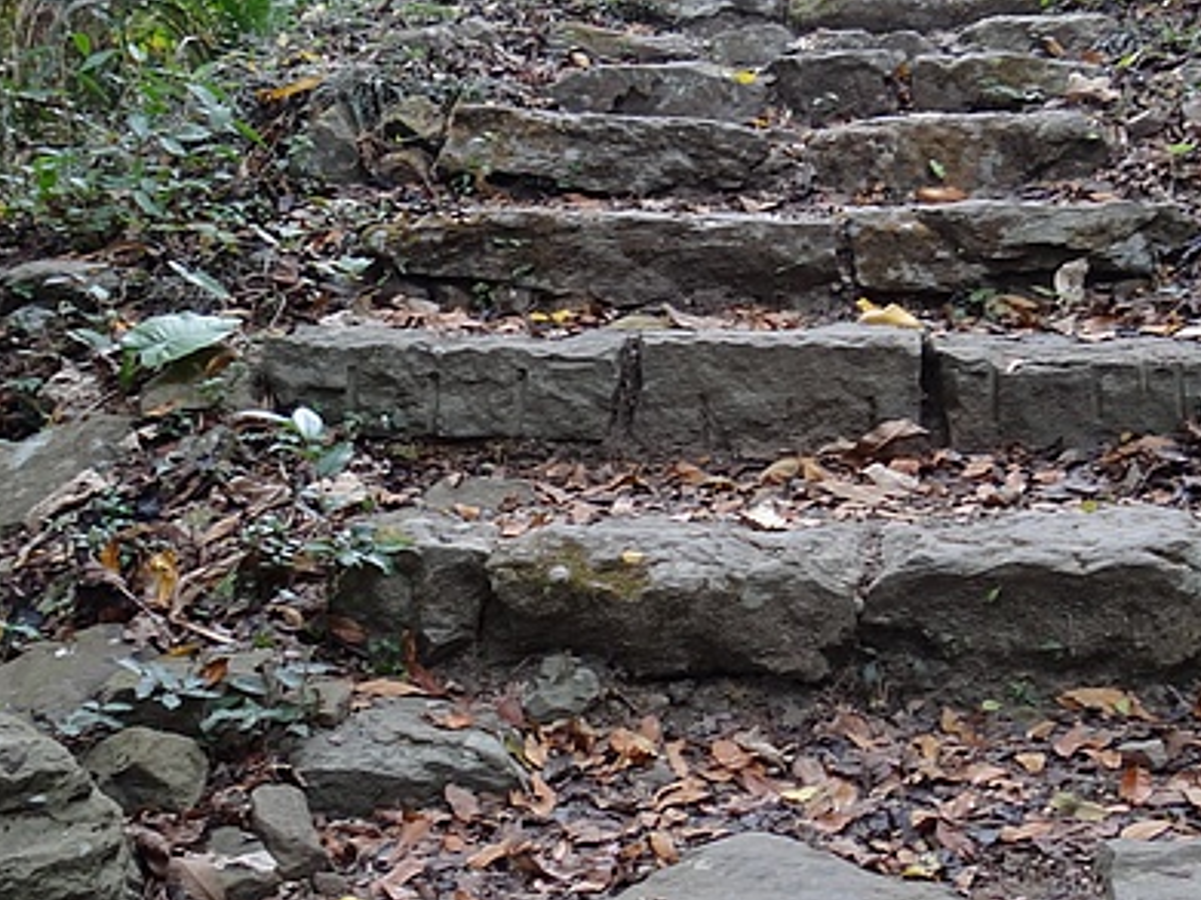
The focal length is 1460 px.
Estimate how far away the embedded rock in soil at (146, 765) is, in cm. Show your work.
Opposite edges: (82, 764), (210, 763)
True size ≈ 18.0 cm
Size in the image = √((210 − 82)² + (764 − 763)²) = 128 px
Depth = focal length × true size ÷ size in the image = 1460 × 18.0 ÷ 128 = 205.3 cm
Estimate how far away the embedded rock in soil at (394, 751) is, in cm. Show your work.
Opposite edges: (292, 773), (505, 744)
True size ≈ 31.6 cm
Size in the image = √((505 − 292)² + (773 − 744)²) = 215 px
Depth = focal length × true size ÷ size in the image = 1460 × 31.6 ÷ 215 = 214.6 cm
